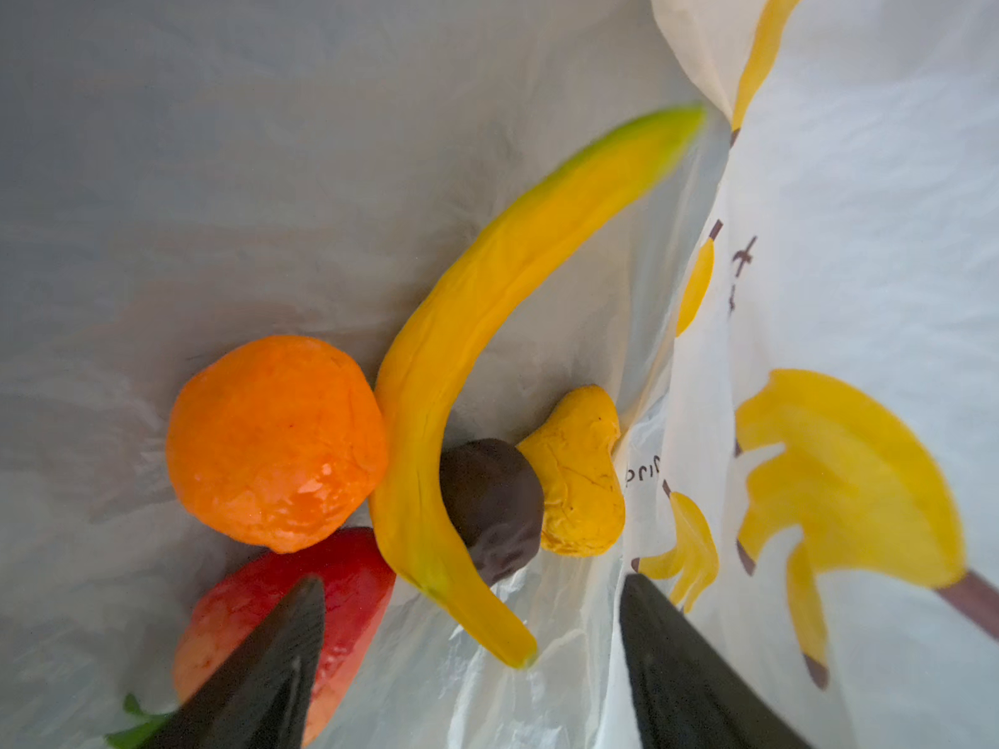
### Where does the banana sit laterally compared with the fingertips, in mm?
left: 2 mm

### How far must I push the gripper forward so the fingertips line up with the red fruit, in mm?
roughly 33 mm

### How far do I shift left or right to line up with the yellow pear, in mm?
right: 54 mm

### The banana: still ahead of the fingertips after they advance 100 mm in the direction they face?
no

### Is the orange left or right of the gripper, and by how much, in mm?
left: 49 mm

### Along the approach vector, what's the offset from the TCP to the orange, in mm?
roughly 27 mm

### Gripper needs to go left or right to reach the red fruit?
left

